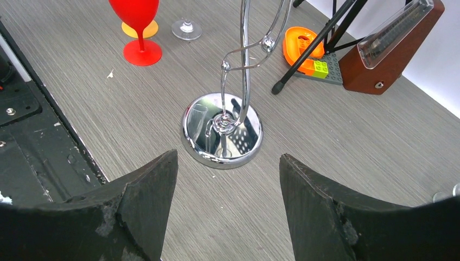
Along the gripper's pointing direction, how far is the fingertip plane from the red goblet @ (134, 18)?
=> 295 mm.
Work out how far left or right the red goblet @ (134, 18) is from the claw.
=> 153 mm to the left.
